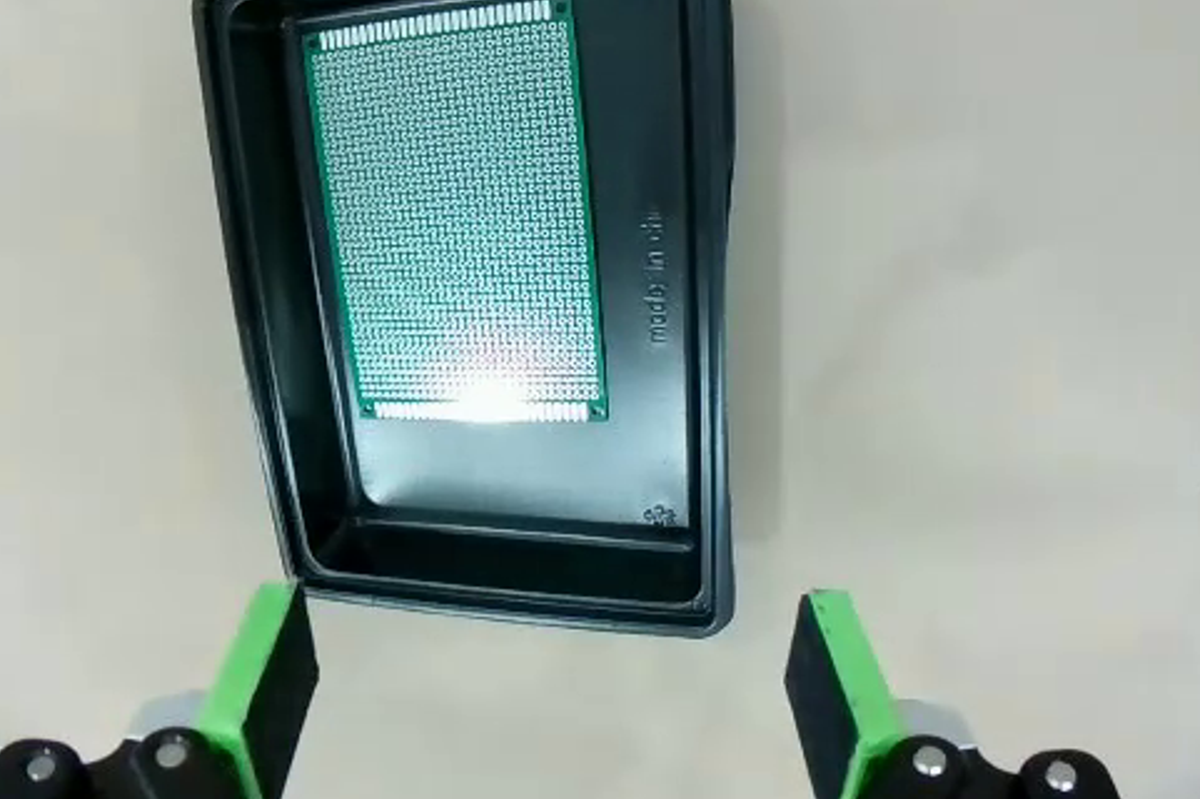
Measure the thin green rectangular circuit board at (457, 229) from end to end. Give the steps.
Actual span ≈ 12.2 cm
Edges: (436, 11), (477, 421)
Span in pixels = √((477 − 436)² + (421 − 11)²) = 412 px
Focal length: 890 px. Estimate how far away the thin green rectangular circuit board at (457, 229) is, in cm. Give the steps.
Distance from the camera = focal length × actual span / span in pixels = 890 × 12.2 / 412 = 26.4 cm
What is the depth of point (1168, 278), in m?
0.205
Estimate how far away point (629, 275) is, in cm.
24.4
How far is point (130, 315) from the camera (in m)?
0.295
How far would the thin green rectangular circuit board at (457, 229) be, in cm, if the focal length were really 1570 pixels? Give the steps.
Distance from the camera = focal length × actual span / span in pixels = 1570 × 12.2 / 412 = 46.5 cm
